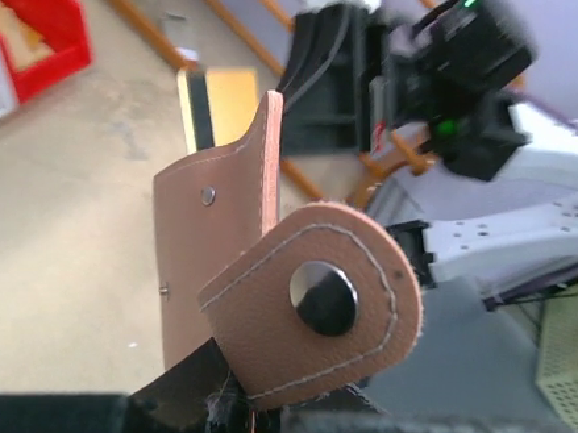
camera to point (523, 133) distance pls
16.9 in
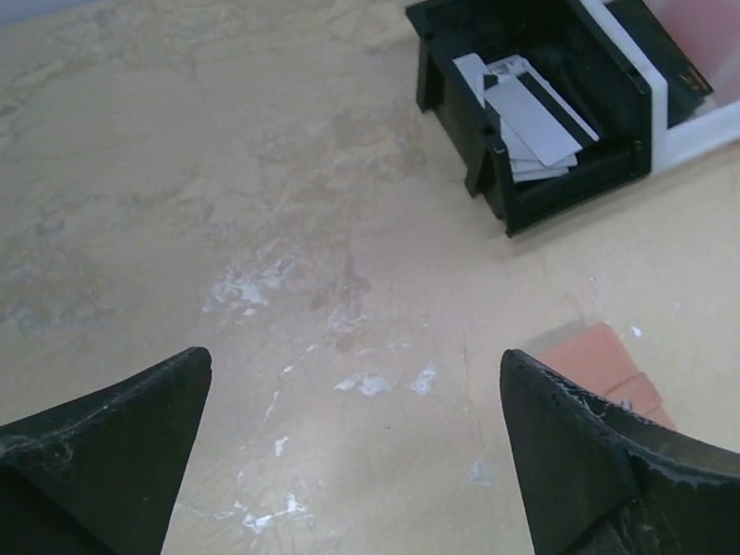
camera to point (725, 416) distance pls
12.6 in
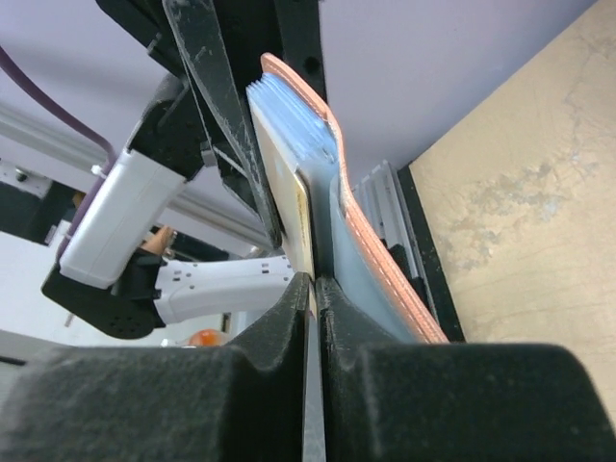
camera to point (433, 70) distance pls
22.8 in
